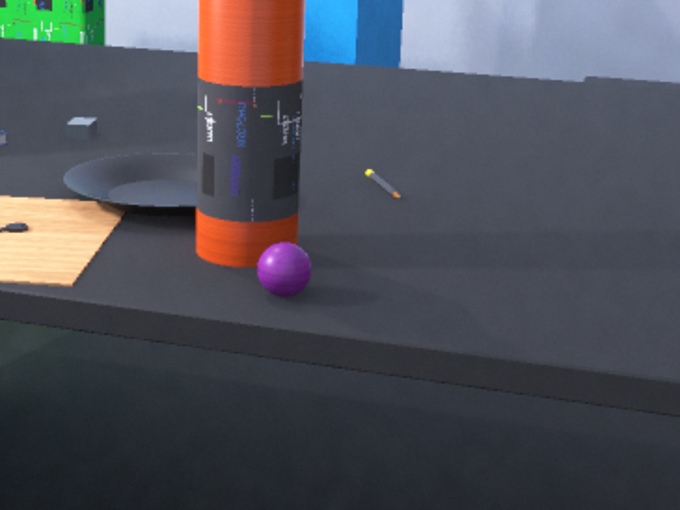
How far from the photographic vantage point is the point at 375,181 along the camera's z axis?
1389mm

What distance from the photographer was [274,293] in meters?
1.043

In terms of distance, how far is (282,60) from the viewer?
1073 mm

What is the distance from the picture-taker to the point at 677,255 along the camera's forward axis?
1199mm

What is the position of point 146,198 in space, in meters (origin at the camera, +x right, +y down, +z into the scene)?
(-0.189, -0.055, 1.283)

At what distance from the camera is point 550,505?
213.3 centimetres

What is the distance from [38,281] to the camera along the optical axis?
105.5cm

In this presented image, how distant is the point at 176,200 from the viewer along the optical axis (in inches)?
50.44

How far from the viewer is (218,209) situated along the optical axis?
1.108 m

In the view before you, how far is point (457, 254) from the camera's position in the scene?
117.7cm
